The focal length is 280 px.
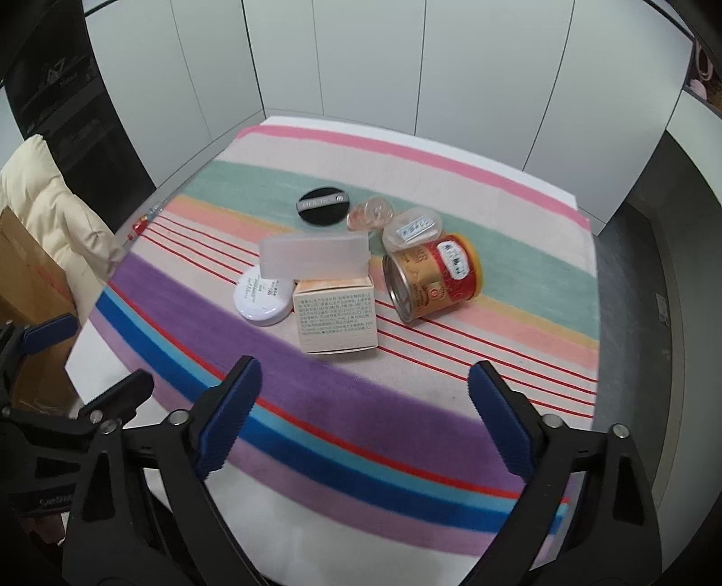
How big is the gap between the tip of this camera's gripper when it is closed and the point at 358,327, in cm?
4.6

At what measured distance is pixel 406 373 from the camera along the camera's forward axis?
20.3cm

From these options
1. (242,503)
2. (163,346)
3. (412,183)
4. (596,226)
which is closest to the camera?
(242,503)

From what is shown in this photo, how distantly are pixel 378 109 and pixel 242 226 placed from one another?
1.010 meters

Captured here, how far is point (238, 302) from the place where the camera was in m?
0.220

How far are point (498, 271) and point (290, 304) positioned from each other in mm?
197

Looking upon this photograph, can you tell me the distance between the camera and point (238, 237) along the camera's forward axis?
0.277m

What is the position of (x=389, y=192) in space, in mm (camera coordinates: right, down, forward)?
(32, -106, 306)

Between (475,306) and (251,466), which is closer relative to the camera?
(251,466)

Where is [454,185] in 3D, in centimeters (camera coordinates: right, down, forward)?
(11.4, -12.2, 31.3)

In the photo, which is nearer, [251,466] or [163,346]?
[251,466]

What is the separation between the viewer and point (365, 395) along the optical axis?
195 mm

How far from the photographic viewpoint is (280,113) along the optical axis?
4.154 ft

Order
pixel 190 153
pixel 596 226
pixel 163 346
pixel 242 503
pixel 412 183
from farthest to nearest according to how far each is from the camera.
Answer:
pixel 190 153
pixel 596 226
pixel 412 183
pixel 163 346
pixel 242 503

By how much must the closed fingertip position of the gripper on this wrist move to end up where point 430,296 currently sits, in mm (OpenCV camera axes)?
(47, -28, 60)

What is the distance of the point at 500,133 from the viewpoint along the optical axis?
32.44 inches

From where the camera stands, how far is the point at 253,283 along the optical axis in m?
0.227

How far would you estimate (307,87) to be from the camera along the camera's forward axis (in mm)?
1058

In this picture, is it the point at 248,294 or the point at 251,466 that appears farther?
the point at 248,294

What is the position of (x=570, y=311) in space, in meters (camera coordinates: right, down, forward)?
(0.212, 0.027, 0.223)

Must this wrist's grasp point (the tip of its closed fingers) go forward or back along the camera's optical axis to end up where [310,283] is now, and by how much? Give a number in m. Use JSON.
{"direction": "forward", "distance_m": 0.050}

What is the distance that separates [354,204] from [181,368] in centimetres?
24.1

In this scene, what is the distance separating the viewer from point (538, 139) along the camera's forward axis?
2.453 ft

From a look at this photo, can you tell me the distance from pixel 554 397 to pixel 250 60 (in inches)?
65.59

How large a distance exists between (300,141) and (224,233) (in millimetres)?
193

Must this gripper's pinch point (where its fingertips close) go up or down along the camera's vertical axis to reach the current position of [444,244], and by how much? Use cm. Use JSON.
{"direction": "up", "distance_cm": 6.6}

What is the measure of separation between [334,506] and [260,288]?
184 mm
